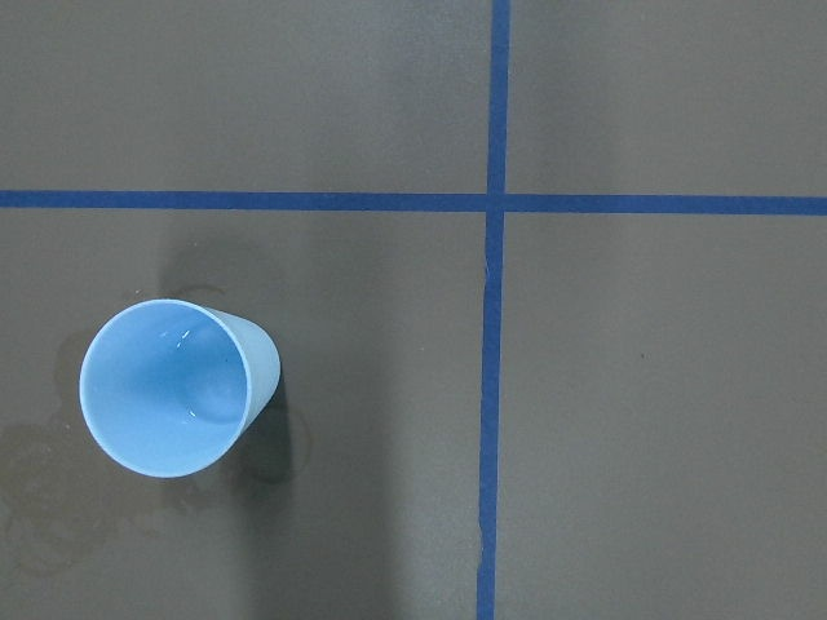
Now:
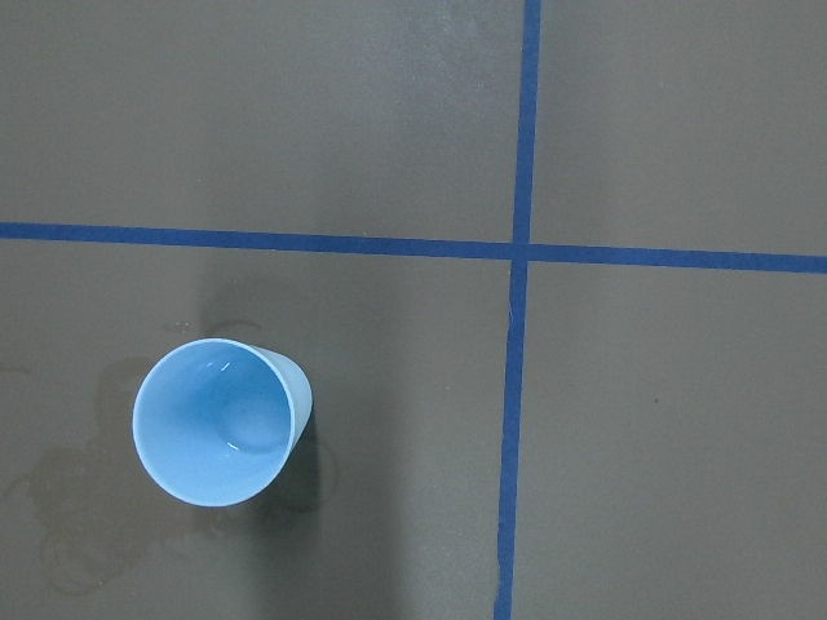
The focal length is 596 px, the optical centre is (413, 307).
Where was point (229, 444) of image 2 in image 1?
[189, 414]
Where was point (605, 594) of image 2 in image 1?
[593, 559]
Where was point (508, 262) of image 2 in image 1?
[483, 214]
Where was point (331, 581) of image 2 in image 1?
[307, 554]
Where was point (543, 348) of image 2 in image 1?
[522, 304]
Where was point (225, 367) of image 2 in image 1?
[186, 334]
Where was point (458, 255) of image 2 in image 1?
[429, 208]
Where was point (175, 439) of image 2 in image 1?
[130, 409]
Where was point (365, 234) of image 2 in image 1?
[330, 189]
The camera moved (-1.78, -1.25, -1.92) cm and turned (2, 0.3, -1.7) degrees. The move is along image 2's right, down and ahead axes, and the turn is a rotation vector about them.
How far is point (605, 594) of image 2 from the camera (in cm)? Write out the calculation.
Match in image 1: (593, 559)
Lens distortion: small
With the camera's turn undone = (593, 559) rotated by (-2, -0.3, 1.7) degrees = (584, 589)
Disparity in x = 584 - 605 = -21 px
Pixels from centre = 584 - 413 = 171 px
Depth = (focal length × move right - pixels from centre × move ahead) / disparity = (596 × (-1.78) - 171 × (-1.92)) / (-21) = (-1060.88 - (-328.32)) / (-21) = -732.56 / (-21) = 34.9 cm
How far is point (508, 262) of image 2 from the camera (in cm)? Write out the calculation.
Match in image 1: (483, 214)
Lens distortion: small
With the camera's turn undone = (483, 214) rotated by (-2, -0.3, 1.7) degrees = (482, 237)
Disparity in x = 482 - 508 = -26 px
Pixels from centre = 482 - 413 = 69 px
Depth = (focal length × move right - pixels from centre × move ahead) / disparity = (596 × (-1.78) - 69 × (-1.92)) / (-26) = (-1060.88 - (-132.48)) / (-26) = -928.4 / (-26) = 35.7 cm
